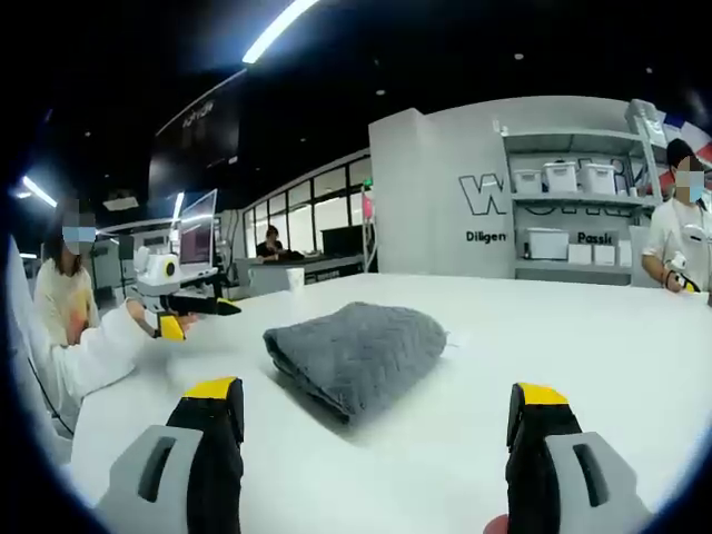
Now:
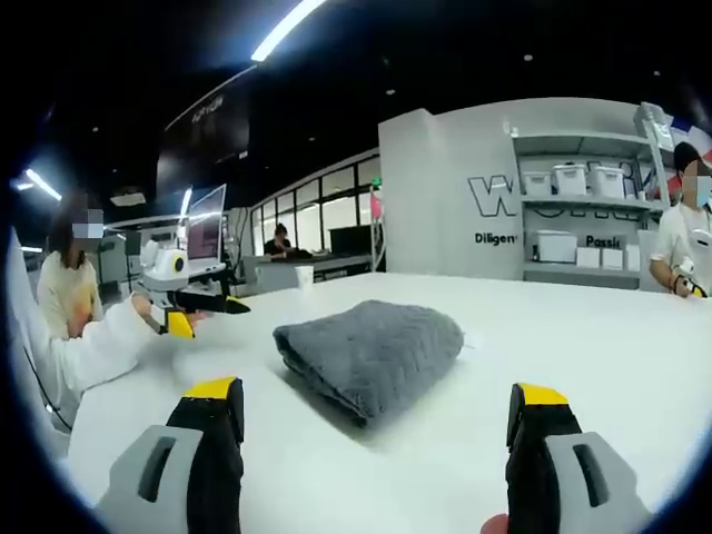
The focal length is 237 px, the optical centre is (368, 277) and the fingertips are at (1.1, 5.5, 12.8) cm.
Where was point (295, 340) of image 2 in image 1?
[283, 343]
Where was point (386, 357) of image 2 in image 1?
[368, 357]
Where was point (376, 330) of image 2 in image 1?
[359, 331]
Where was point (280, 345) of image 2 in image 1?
[270, 347]
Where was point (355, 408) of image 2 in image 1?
[338, 406]
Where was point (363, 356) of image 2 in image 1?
[346, 357]
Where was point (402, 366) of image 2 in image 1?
[382, 365]
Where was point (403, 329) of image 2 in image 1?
[386, 331]
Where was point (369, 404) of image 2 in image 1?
[350, 401]
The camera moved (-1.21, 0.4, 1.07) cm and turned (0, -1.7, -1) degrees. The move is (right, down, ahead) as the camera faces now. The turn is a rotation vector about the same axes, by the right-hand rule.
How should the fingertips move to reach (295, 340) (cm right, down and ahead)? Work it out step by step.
Match in image 1: (283, 343)
Lens distortion: small
With the camera's turn undone = (283, 343) rotated by (0, 1.7, 1) degrees = (290, 341)
Shift in x = 290 - 295 = -5 px, too small to triangulate
Estimated depth ≈ 25.1 cm
Right of the camera ≈ -8.2 cm
Down from the camera ≈ 7.2 cm
Offset = (right, down, depth) - fingertips = (-8.2, 7.2, 25.1) - (1.1, 5.5, 12.8) = (-9.3, 1.7, 12.3) cm
Between the fingers? no
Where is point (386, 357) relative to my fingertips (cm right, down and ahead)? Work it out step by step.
Match in image 1: (368, 357)
Lens distortion: too large to triangulate
Estimated depth ≈ 21.0 cm
Right of the camera ≈ 1.7 cm
Down from the camera ≈ 7.4 cm
Offset = (right, down, depth) - fingertips = (1.7, 7.4, 21.0) - (1.1, 5.5, 12.8) = (0.6, 1.9, 8.2) cm
Between the fingers? no
